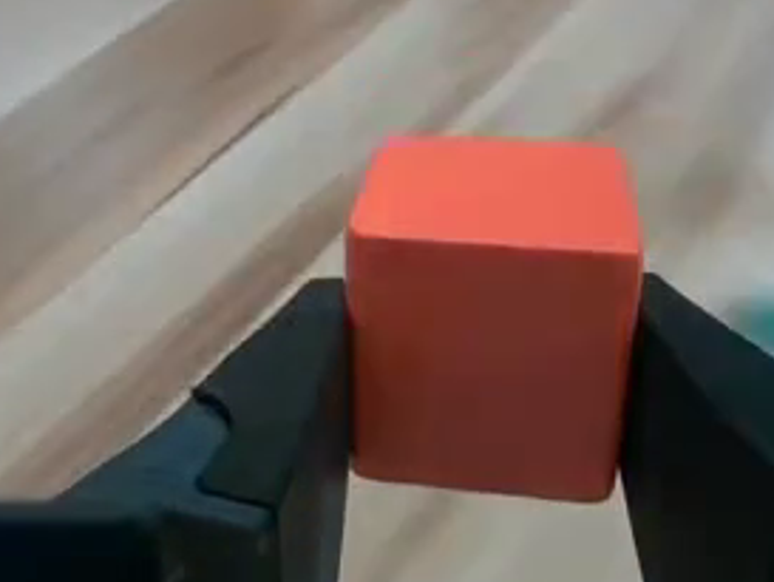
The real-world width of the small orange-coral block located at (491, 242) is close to 2.9 centimeters.
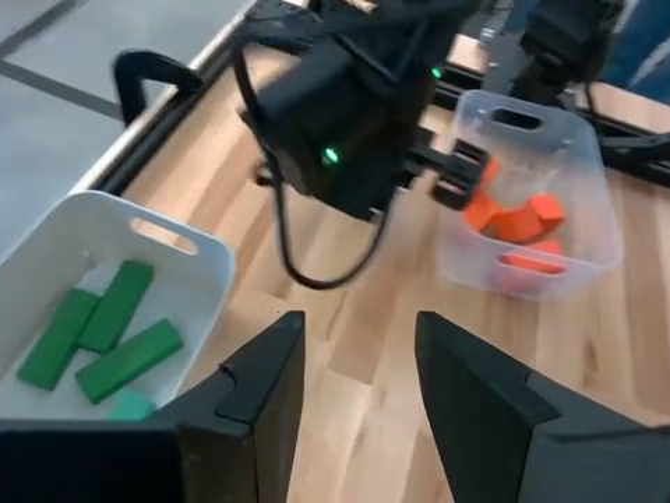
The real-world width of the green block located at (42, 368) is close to 2.6 centimeters.
